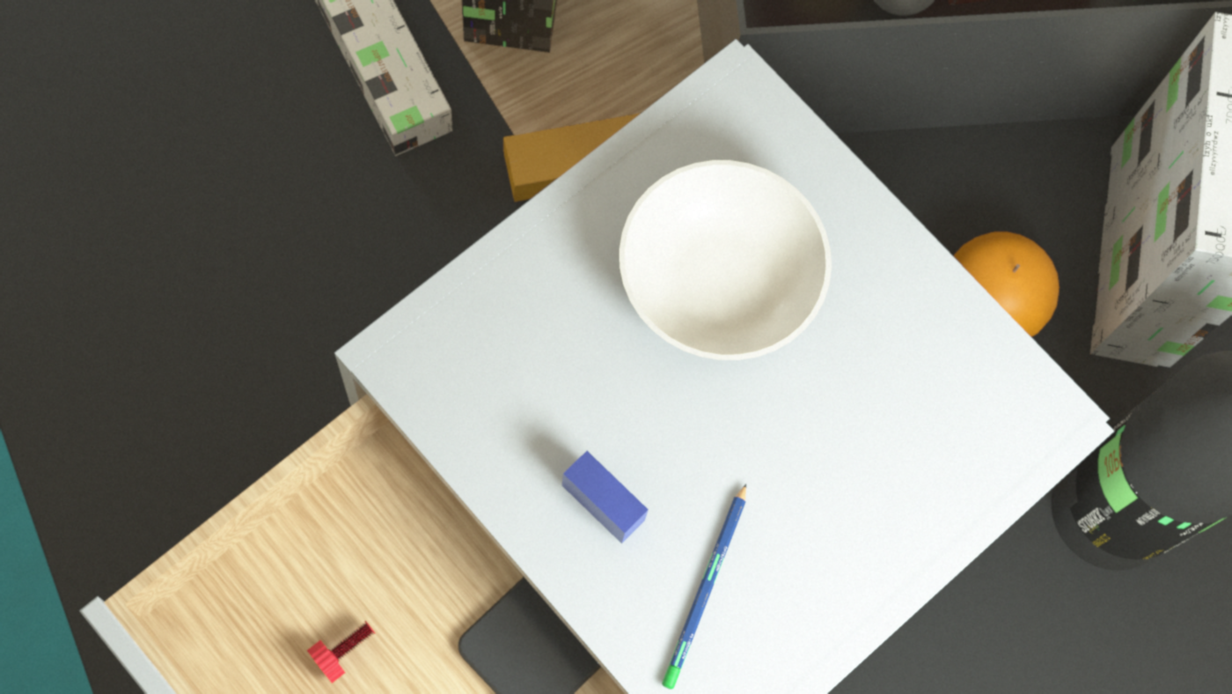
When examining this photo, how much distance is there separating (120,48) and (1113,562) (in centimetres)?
81.0

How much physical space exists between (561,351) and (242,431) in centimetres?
33.6

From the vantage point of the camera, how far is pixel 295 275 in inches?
51.65

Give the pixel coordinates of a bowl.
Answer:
(725, 260)

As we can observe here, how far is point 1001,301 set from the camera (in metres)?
1.262

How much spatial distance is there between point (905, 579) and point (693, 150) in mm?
280

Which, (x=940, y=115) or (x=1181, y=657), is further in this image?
(x=940, y=115)

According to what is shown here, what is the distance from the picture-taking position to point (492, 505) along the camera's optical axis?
1.007m

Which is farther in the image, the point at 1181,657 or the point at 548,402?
the point at 1181,657

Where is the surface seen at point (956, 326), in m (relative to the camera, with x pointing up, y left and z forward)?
(0.012, -0.197, 1.055)

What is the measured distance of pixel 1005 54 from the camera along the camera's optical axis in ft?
4.152

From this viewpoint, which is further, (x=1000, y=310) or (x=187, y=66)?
(x=187, y=66)

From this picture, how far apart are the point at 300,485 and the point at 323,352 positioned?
23.8cm

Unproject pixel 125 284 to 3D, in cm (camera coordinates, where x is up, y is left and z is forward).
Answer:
(4.4, 35.1, 130.3)

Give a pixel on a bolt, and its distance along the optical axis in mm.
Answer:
(336, 653), 1040 mm

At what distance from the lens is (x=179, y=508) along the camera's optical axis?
4.120 feet

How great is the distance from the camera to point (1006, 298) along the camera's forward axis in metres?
1.261

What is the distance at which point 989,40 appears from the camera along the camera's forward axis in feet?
4.075

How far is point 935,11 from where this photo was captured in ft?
4.601
